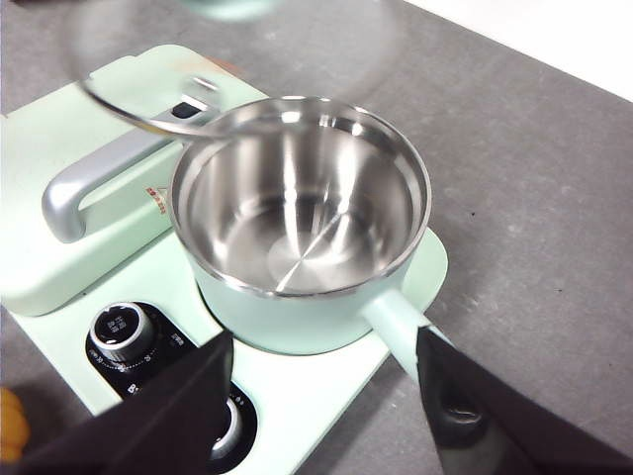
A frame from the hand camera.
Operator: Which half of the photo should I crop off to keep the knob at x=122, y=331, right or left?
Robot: right
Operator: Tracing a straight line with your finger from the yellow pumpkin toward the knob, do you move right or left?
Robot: right
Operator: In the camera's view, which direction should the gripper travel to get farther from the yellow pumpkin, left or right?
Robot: right
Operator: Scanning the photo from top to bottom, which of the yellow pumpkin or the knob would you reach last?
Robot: the yellow pumpkin
